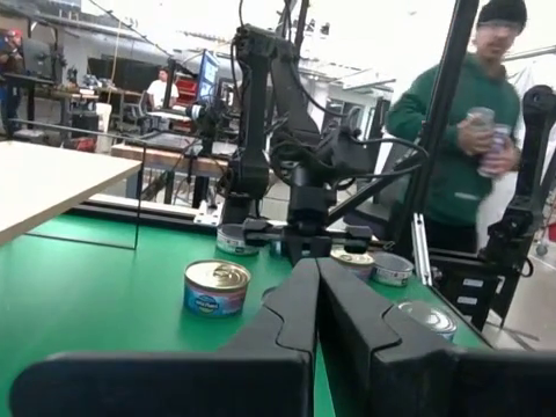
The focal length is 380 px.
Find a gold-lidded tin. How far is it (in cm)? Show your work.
Location: (217, 278)
Edge pixels: (184, 288), (247, 288)
Span in the image = 247 - 184 = 63 px
Physical span: about 7.9 cm
Depth = focal length * physical span / span in the image = 380 * 7.9 / 63 = 47.7 cm
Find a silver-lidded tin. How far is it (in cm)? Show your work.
Location: (425, 313)
Edge pixels: (406, 301), (455, 331)
Span in the image = sqrt((455 - 406)^2 + (331 - 301)^2) = 57 px
Physical span: about 7.6 cm
Depth = focal length * physical span / span in the image = 380 * 7.6 / 57 = 50.7 cm
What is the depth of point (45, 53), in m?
3.667
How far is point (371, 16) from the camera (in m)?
3.386
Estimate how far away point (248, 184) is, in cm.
72.5
